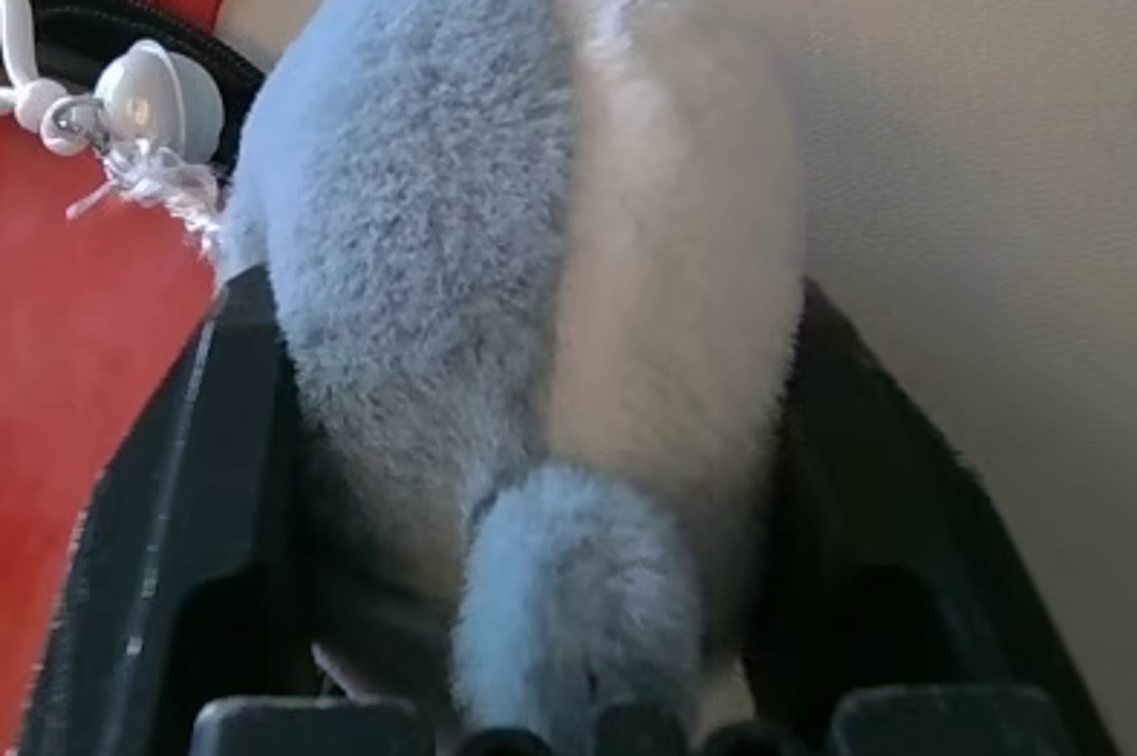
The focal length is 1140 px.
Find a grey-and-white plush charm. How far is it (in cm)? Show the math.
Position in the image: (509, 191)
Edges: (273, 282), (789, 368)
Apparent span = √((789 − 273)² + (368 − 282)²) = 523 px
True span ≈ 4.5 cm
Distance = focal length × true span / apparent span = 1140 × 4.5 / 523 = 9.8 cm
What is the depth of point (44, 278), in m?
0.19
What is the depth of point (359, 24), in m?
0.11
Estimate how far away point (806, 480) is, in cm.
8.6
